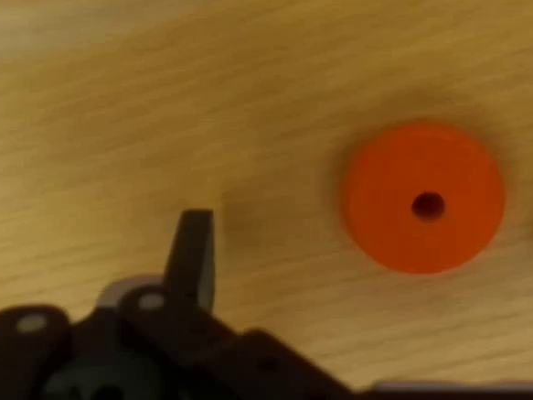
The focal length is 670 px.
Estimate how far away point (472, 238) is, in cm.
16.1
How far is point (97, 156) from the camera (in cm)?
16.6
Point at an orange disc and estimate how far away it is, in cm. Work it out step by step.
Position in the image: (422, 182)
Endpoints: (346, 223), (499, 172)
Apparent size = √((499 − 346)² + (223 − 172)²) = 161 px
True size ≈ 3.7 cm
Depth = focal length × true size ÷ apparent size = 670 × 3.7 ÷ 161 = 15.4 cm
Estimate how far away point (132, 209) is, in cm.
17.1
